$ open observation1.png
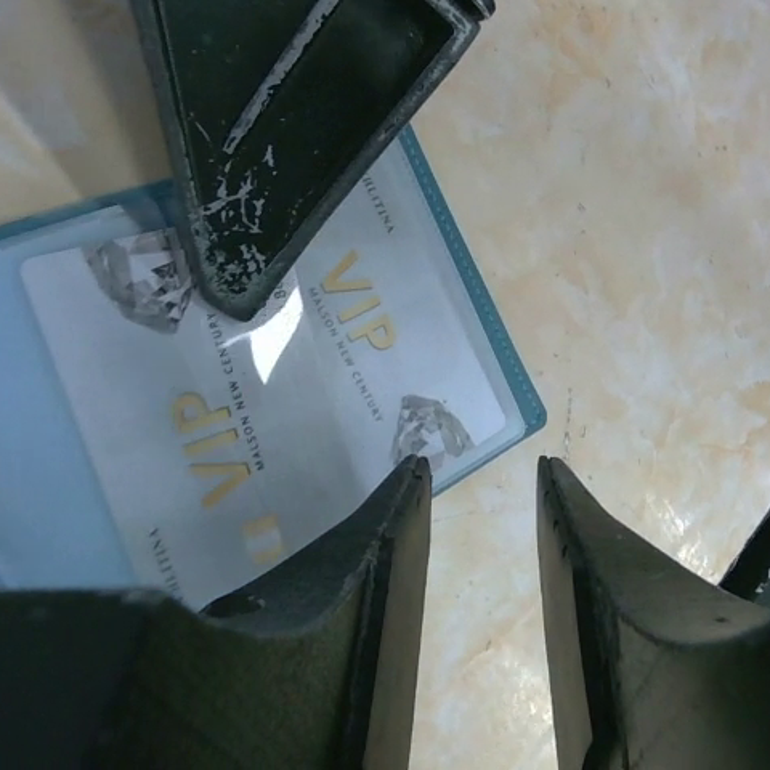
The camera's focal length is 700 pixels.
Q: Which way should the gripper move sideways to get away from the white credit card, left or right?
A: Right
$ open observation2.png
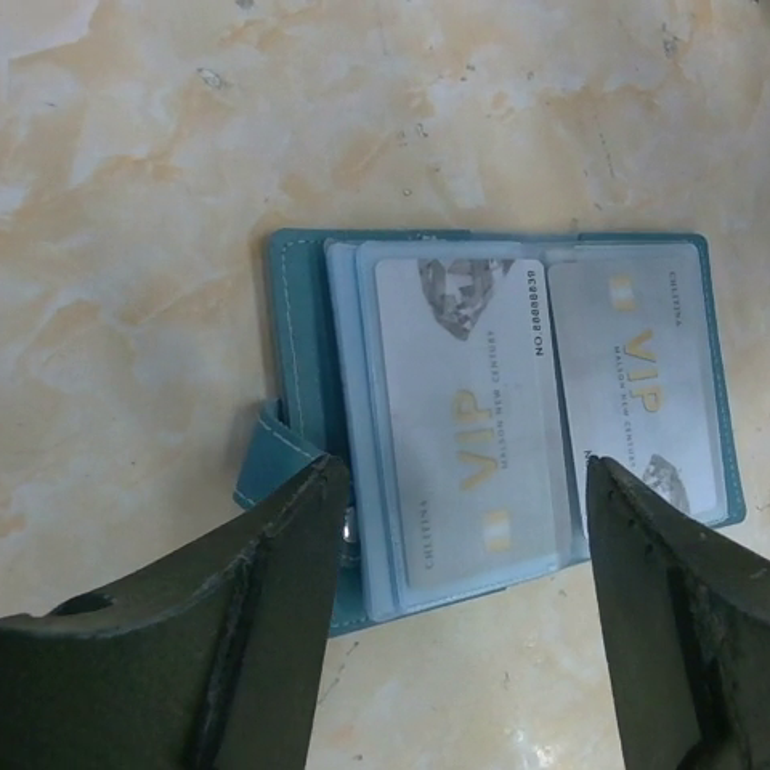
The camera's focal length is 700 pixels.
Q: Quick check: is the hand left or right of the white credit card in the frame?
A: Left
